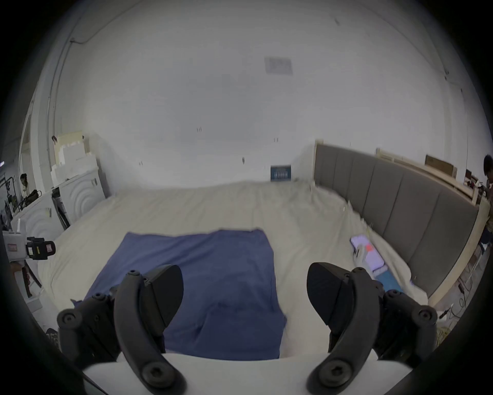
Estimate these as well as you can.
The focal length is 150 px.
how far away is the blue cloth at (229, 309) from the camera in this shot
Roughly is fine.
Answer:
0.29 m
